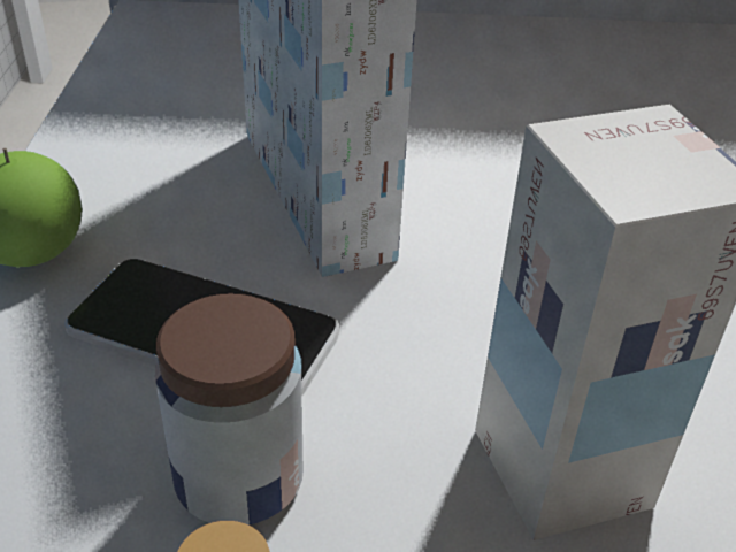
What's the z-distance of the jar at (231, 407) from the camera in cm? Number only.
39.1

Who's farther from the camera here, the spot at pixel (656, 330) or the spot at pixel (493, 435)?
spot at pixel (493, 435)

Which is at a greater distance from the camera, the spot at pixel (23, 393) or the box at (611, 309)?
spot at pixel (23, 393)

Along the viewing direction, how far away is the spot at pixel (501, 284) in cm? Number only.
42.8

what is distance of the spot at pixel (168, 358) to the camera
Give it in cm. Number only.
39.1

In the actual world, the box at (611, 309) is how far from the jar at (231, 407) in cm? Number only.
16.6

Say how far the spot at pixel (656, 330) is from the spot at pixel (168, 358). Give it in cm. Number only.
20.8

